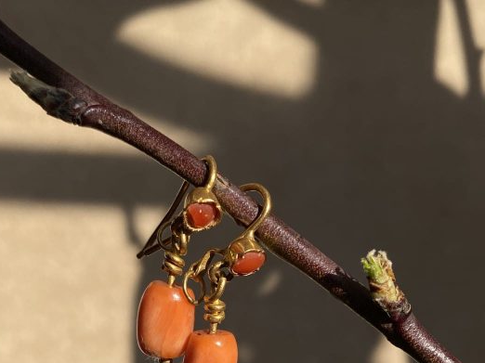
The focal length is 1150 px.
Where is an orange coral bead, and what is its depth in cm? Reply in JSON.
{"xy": [163, 320], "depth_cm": 16.0}
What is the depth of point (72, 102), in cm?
13.3
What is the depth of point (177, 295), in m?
0.16
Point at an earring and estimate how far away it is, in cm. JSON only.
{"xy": [214, 340], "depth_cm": 15.9}
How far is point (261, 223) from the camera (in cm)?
14.4
